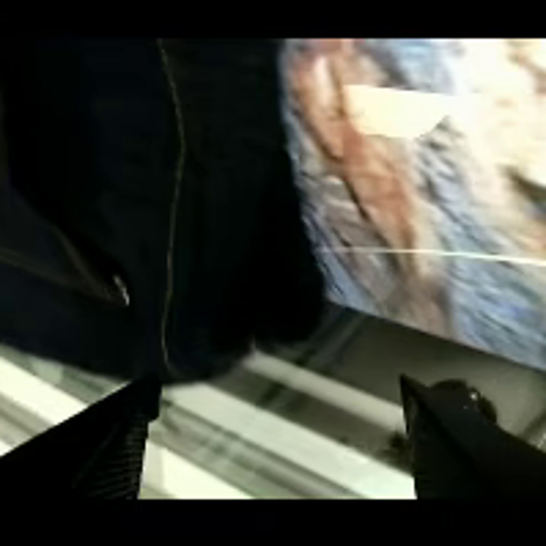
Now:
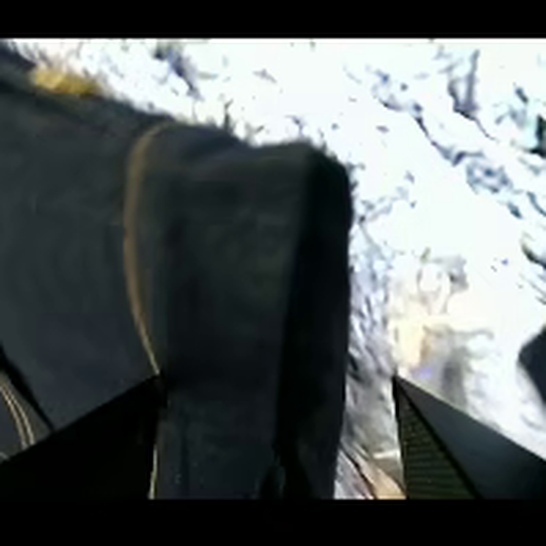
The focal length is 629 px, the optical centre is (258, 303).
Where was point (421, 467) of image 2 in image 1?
on the gripper
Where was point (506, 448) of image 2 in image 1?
on the gripper
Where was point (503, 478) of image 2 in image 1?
on the gripper
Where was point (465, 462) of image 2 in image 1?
on the gripper
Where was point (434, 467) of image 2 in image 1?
on the gripper
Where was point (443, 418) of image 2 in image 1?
on the gripper
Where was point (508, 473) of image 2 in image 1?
on the gripper
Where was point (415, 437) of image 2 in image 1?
on the gripper
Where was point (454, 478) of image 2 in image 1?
on the gripper
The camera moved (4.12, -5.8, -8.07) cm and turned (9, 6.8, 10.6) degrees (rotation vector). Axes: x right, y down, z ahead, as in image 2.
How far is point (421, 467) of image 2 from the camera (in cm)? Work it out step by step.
Same point in image 1: it moves with the camera, so can't triangulate
Estimated depth ~ 13.9 cm
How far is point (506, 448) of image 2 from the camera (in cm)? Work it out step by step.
Same point in image 1: it moves with the camera, so can't triangulate
Estimated depth ~ 12.1 cm
